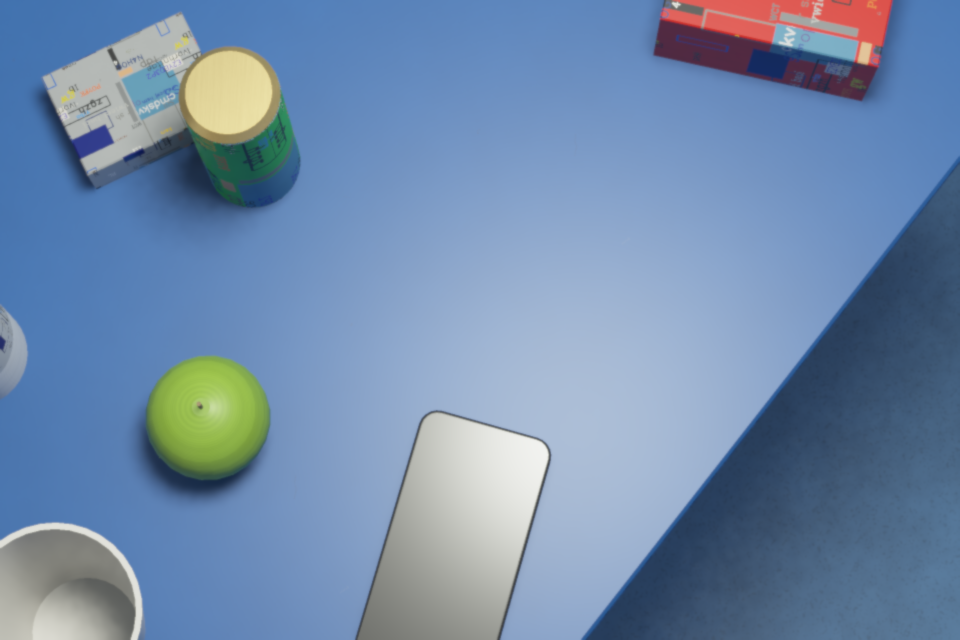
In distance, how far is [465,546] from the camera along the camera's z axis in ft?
4.28

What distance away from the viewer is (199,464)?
1.27m

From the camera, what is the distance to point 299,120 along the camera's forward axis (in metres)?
1.37

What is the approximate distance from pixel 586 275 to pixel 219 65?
24.9cm

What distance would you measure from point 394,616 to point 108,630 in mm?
157

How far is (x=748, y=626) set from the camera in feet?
6.68

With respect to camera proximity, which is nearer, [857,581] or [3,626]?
[3,626]

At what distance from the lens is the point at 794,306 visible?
1340 mm

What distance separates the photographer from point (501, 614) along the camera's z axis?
51.03 inches

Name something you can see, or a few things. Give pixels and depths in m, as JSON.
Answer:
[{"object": "box", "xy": [126, 100], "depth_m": 1.338}]

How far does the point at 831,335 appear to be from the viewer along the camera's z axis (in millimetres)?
2090

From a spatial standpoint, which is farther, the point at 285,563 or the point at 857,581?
the point at 857,581

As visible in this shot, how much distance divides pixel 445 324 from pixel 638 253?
0.383ft

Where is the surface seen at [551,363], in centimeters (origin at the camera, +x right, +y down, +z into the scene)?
(4.0, 2.4, 133.5)

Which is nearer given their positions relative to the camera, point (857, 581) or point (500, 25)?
point (500, 25)

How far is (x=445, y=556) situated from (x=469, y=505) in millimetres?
31

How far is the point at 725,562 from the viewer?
204.7cm

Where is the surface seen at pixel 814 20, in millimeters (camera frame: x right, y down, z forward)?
(184, -165, 1310)
